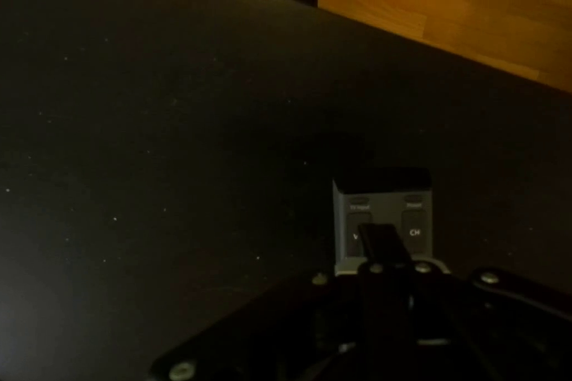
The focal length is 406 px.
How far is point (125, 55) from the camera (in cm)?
18.8
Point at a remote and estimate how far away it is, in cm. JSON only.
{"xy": [389, 206], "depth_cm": 19.4}
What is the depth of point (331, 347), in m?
0.123
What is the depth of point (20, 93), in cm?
18.9
